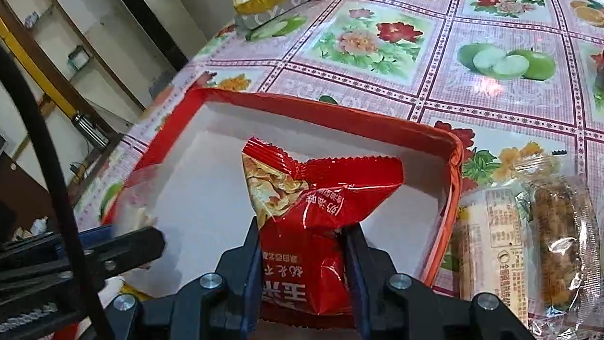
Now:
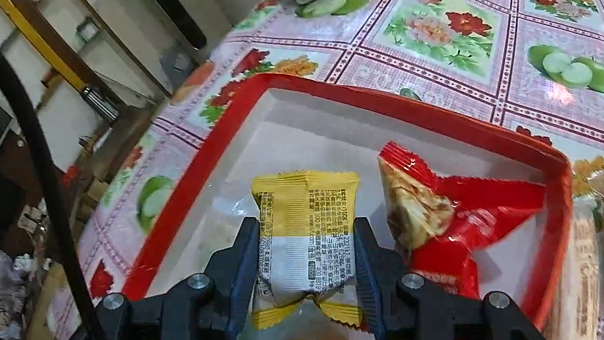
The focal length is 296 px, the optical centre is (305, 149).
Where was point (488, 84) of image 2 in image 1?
[410, 85]
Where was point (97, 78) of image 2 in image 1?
[88, 106]
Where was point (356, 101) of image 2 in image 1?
[268, 107]
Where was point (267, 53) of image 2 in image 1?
[214, 75]
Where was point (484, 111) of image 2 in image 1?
[403, 110]
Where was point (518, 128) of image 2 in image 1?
[437, 123]
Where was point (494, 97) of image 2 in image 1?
[415, 96]
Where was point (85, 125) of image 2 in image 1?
[76, 152]
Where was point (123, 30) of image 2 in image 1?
[113, 59]
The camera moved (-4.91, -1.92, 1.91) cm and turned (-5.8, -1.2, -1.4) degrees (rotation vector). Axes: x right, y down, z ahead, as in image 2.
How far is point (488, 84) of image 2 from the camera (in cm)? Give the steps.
Same point in image 1: (410, 85)
Lens distortion: too large to triangulate
Depth ~ 18.2 cm
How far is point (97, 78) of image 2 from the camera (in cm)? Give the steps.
Same point in image 1: (88, 106)
Lens distortion: too large to triangulate
Depth ~ 145.8 cm
